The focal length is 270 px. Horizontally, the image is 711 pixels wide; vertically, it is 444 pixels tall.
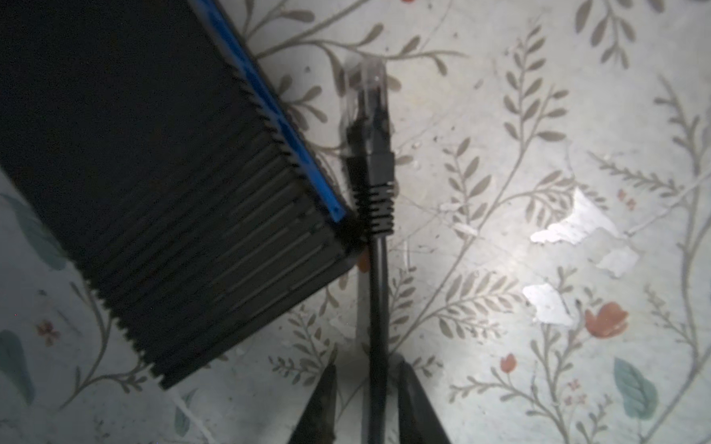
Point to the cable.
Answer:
(377, 298)

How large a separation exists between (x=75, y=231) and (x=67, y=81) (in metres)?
0.034

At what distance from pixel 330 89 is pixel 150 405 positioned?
137 millimetres

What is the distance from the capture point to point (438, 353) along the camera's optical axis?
9.2 cm

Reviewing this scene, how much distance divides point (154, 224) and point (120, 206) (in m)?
0.010

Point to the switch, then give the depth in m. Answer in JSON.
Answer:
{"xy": [149, 174], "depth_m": 0.067}

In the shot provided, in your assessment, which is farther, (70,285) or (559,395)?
(70,285)

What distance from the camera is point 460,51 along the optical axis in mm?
75

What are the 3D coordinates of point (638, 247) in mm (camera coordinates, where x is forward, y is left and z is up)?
(77, -85, -7)

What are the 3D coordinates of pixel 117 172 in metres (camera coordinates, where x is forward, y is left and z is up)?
(0.068, 0.058, 0.011)

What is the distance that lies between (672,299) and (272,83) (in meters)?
0.137

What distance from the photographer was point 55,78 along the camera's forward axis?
6.7 cm

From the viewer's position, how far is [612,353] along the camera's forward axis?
83 millimetres

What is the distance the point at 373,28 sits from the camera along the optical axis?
77mm

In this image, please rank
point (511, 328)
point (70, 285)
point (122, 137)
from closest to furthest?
point (122, 137)
point (511, 328)
point (70, 285)

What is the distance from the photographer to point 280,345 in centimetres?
9.9

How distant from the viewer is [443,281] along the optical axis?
0.087m

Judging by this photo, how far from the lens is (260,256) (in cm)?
6.6

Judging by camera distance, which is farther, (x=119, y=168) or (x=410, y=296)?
(x=410, y=296)
